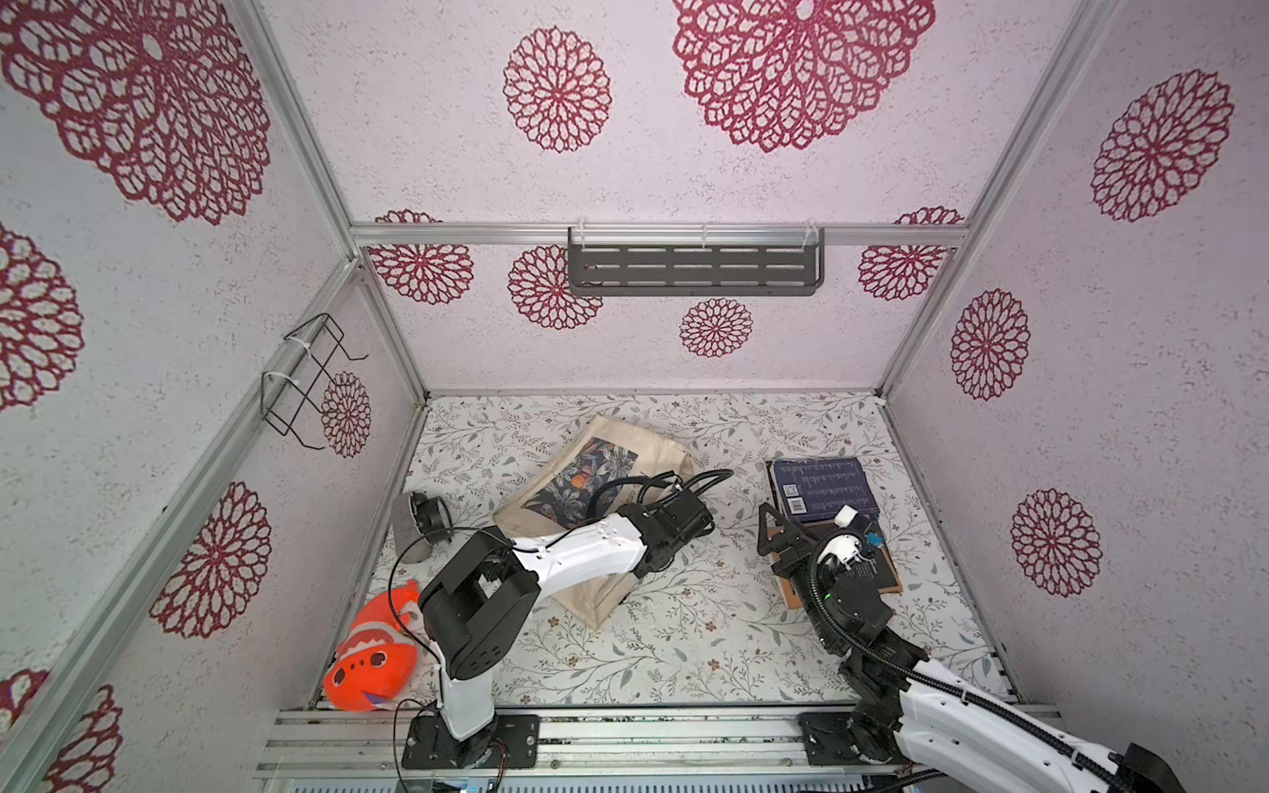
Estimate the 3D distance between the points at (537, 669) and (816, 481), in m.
0.640
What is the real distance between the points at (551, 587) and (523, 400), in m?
0.772
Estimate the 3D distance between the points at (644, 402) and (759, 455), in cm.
30.6
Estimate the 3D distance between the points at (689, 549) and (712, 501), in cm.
12.6
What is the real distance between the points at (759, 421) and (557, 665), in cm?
69.8
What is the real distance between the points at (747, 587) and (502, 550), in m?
0.561
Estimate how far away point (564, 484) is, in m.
0.984
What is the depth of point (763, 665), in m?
0.829
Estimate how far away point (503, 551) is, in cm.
50.6
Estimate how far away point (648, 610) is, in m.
0.892
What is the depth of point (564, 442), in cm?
113.0
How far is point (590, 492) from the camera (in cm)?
96.7
